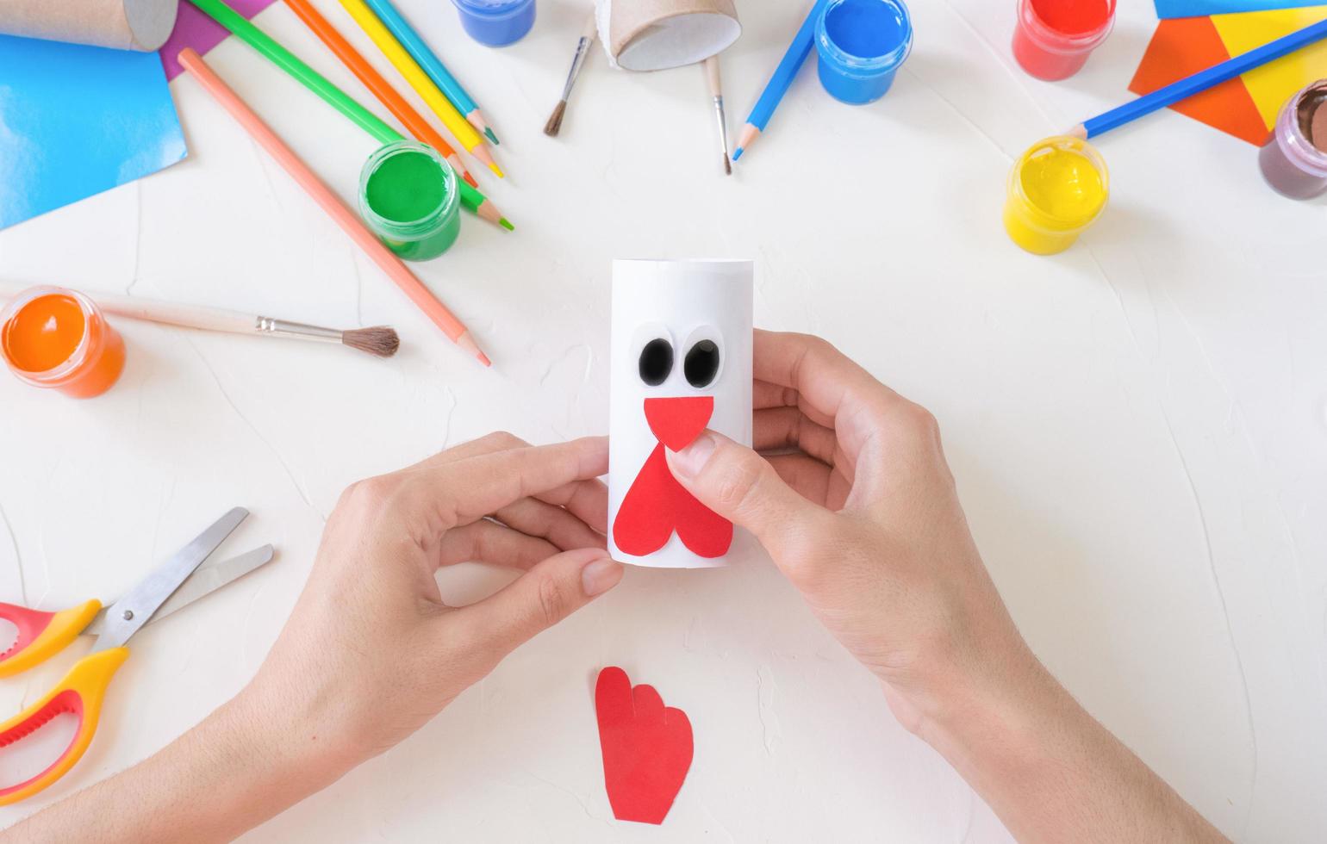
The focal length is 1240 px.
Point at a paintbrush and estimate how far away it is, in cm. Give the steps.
Position in the image: (570, 77)
Edges: (550, 137), (594, 14)
Apparent size = sqrt((594 - 550)**2 + (137 - 14)**2) = 131 px
Physical size ~ 5.4 cm
Distance = focal length * physical size / apparent size = 1240 * 5.4 / 131 = 51.1 cm
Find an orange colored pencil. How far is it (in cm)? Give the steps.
Position in the image: (331, 205)
Edges: (182, 51), (490, 363)
Apparent size = sqrt((490 - 182)**2 + (363 - 51)**2) = 438 px
Physical size ~ 17.3 cm
Distance = focal length * physical size / apparent size = 1240 * 17.3 / 438 = 49.0 cm
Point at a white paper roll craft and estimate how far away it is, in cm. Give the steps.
Position in the image: (675, 401)
Edges: (656, 566), (688, 263)
Apparent size = sqrt((688 - 656)**2 + (566 - 263)**2) = 305 px
Physical size ~ 9.7 cm
Distance = focal length * physical size / apparent size = 1240 * 9.7 / 305 = 39.4 cm
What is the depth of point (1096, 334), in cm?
49.3
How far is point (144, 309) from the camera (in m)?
0.476
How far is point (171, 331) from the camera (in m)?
0.484
